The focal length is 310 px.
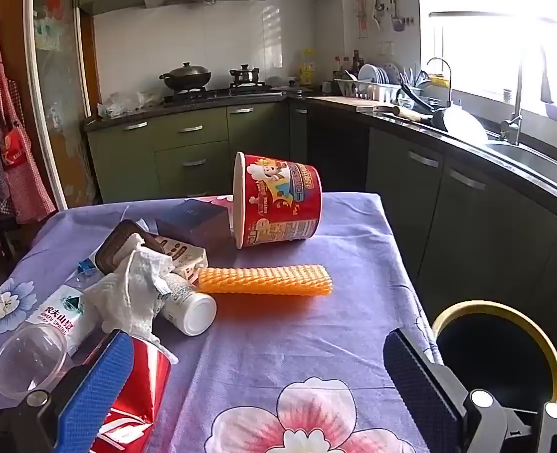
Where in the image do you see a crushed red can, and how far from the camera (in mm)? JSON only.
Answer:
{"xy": [132, 410], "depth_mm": 183}

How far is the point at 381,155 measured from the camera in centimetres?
109.2

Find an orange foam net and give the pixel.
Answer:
(265, 280)

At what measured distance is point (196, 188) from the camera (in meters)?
1.93

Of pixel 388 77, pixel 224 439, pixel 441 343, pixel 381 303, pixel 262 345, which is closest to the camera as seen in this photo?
pixel 224 439

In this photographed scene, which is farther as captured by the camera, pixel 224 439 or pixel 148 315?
pixel 148 315

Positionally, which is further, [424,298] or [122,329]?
[424,298]

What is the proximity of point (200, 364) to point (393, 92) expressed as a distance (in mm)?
1498

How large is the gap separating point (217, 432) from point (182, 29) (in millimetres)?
2359

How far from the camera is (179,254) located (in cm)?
37.5

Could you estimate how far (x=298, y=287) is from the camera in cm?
31.8

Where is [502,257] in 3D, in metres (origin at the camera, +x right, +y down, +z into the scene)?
(0.580, 0.064, 0.636)

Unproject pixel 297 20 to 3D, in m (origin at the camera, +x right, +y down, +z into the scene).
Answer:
(0.181, -1.621, 2.035)

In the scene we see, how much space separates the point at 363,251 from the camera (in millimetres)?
430

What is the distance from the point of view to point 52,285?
0.36 m

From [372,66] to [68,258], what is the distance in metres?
1.71

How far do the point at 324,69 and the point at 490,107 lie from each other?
1.36 meters

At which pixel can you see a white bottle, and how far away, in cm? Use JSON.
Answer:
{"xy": [192, 308], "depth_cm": 28.3}

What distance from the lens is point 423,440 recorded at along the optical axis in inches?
7.41

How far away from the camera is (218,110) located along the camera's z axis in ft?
5.78

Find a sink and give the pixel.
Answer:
(541, 165)
